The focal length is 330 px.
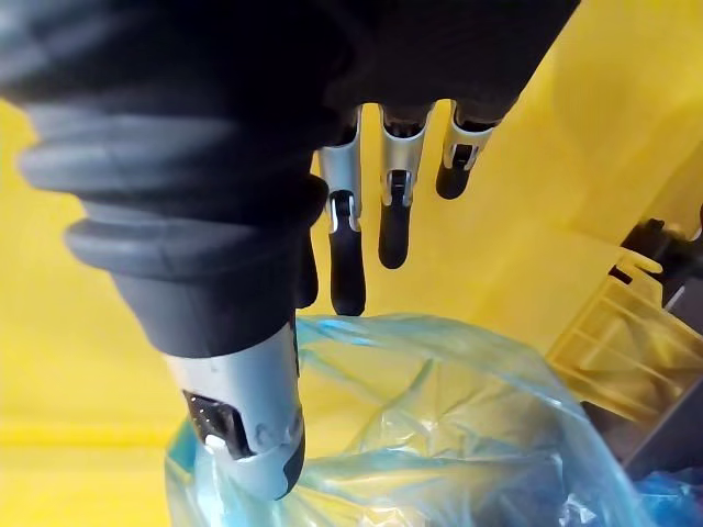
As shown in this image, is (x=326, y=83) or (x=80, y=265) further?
(x=80, y=265)

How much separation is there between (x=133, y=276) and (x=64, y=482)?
187 millimetres

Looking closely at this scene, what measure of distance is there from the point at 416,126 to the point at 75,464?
0.22 metres

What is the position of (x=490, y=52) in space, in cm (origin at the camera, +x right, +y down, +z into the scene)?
(2.9, -4.3, 6.4)

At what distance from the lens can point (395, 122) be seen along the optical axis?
4.32 inches

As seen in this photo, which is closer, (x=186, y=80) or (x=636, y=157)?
(x=186, y=80)

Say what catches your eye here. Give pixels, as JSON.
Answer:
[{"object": "blue bag", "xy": [438, 440]}]

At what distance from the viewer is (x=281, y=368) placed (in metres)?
0.07

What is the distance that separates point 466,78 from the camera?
0.234 feet

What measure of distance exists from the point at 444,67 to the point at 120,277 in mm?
72

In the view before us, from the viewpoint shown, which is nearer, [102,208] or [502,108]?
[102,208]

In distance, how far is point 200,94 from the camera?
0.04m

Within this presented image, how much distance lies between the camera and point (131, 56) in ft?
0.13

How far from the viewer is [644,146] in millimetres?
211

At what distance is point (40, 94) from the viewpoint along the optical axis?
43 mm

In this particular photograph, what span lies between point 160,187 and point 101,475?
0.20m

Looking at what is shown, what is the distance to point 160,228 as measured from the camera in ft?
0.17

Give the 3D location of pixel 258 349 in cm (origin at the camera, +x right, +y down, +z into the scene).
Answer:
(-1.6, 1.4, 6.2)
